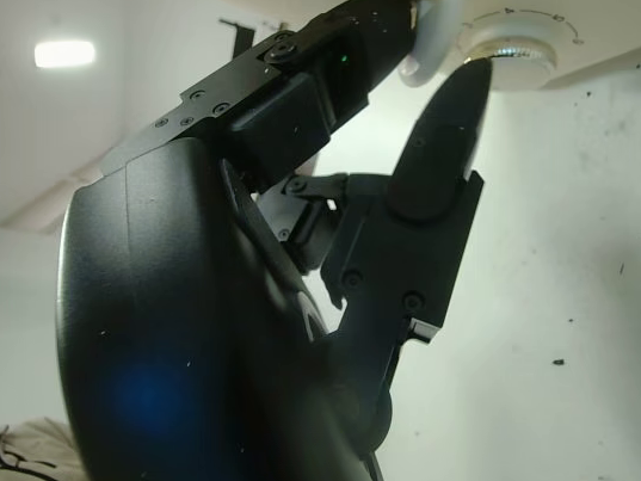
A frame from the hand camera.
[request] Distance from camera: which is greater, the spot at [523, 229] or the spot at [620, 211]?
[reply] The spot at [523, 229].
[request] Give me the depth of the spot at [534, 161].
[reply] Approximately 16.4 centimetres.
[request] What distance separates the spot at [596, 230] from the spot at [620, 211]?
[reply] Approximately 1.1 centimetres.
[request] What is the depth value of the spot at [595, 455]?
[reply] Approximately 12.4 centimetres.
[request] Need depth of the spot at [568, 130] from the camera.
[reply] Approximately 14.9 centimetres.
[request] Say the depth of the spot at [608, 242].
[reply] Approximately 12.8 centimetres.
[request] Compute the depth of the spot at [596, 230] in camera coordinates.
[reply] Approximately 13.3 centimetres.
